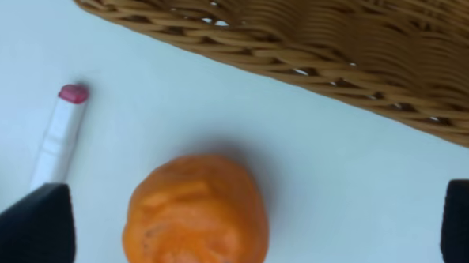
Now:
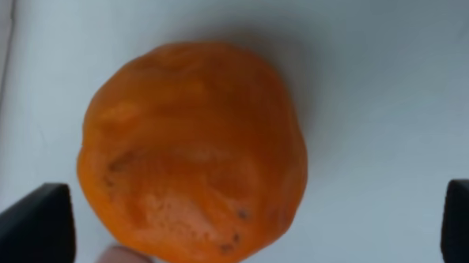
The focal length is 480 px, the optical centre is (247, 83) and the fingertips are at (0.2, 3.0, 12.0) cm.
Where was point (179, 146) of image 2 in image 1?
[189, 222]
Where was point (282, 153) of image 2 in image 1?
[253, 225]
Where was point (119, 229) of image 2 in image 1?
out of view
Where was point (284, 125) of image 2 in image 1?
[254, 208]
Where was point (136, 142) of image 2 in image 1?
[162, 219]
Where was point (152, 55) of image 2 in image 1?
[172, 164]
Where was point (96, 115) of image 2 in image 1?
[138, 201]
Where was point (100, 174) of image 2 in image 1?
[140, 240]
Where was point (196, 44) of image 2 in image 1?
[199, 157]
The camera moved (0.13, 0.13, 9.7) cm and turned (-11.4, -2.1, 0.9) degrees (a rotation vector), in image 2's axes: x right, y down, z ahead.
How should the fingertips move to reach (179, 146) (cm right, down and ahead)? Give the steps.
In image 1: (189, 222)
Lens distortion: small
Without the rotation = (189, 222) rotated by (11.4, 2.1, -0.9) degrees = (210, 123)
Disparity in x = 210 - 179 = 31 px
Pixels from centre = 210 - 247 = -37 px
Depth = (focal length · move right - pixels from centre · move ahead) / disparity = (480 · 0.13 - (-37) · 9.7) / 31 = (62.4 - (-358.9)) / 31 = 421.3 / 31 = 13.6 cm
Right of the camera = (x - centre x) · depth / focal length = (179 - 247) · 13.6 / 480 = -1.9 cm
Down from the camera = (y - centre y) · depth / focal length = (146 - 83) · 13.6 / 480 = 1.8 cm
From the fingertips = (right, down, depth) - fingertips = (-1.9, 1.8, 13.6) - (0.2, 3.0, 12.0) = (-2.1, -1.2, 1.6) cm
Is that point where the fingertips would close? no
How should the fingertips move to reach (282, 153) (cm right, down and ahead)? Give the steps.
In image 1: (253, 225)
Lens distortion: small
Without the rotation = (253, 225) rotated by (11.4, 2.1, -0.9) degrees = (272, 126)
Disparity in y = 126 - 153 = -27 px
Pixels from centre = 126 - 83 = 43 px
Depth = (focal length · move down - pixels from centre · move ahead) / disparity = (480 · 0.13 - 43 · 9.7) / (-27) = (62.4 - 417.1) / (-27) = -354.7 / (-27) = 13.1 cm
Right of the camera = (x - centre x) · depth / focal length = (282 - 247) · 13.1 / 480 = 1.0 cm
Down from the camera = (y - centre y) · depth / focal length = (153 - 83) · 13.1 / 480 = 1.9 cm
From the fingertips = (right, down, depth) - fingertips = (1.0, 1.9, 13.1) - (0.2, 3.0, 12.0) = (0.8, -1.1, 1.1) cm
Is that point where the fingertips would close? maybe
